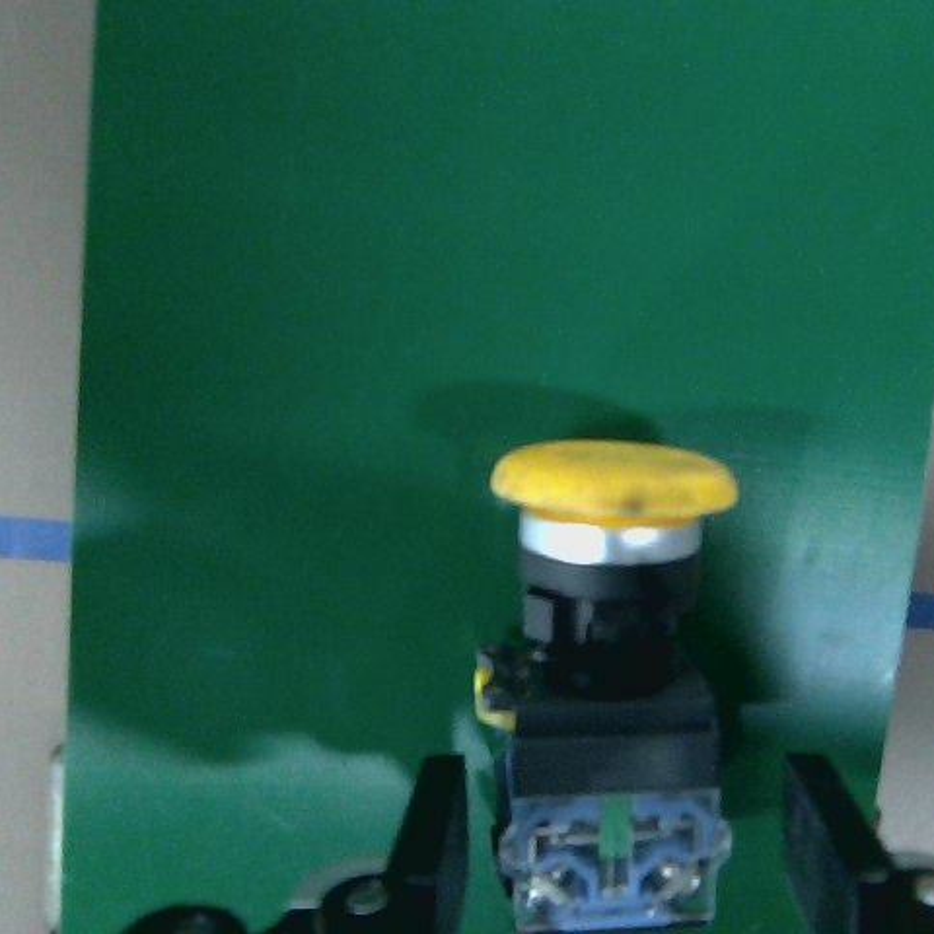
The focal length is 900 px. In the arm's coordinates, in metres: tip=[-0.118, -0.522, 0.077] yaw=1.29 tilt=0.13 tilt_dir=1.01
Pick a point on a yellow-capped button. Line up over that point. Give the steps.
Yellow-capped button: pixel (611, 485)
Where the gripper would land: (633, 794)
Error right in the image ≈ -0.006 m
Error up in the image ≈ 0.058 m
Image right, in the arm's axes = (cos(yaw), sin(yaw)) = (cos(1.29), sin(1.29)) = (0.277, 0.961)
Image up, in the arm's axes = (-sin(yaw), cos(yaw)) = (-0.961, 0.277)
Move = error right × image right + error up × image up = -0.006 × (0.277, 0.961) + 0.058 × (-0.961, 0.277) = (-0.057, 0.010) m
New position = tip + move = (-0.118, -0.522) + (-0.057, 0.010) = (-0.175, -0.512) m
Distance to move = √((-0.057)² + 0.010²) = 0.058 m
Already lined up (within 0.02 m)? 0.058 ≥ 0.02, so no
